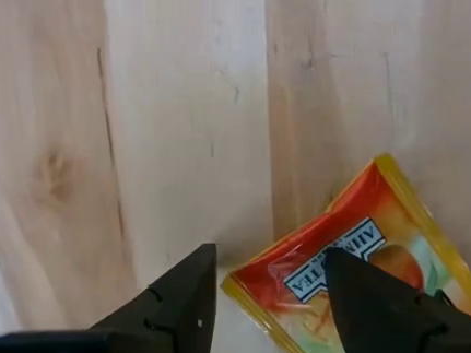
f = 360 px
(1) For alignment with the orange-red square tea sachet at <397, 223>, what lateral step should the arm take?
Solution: right by 3.7 centimetres
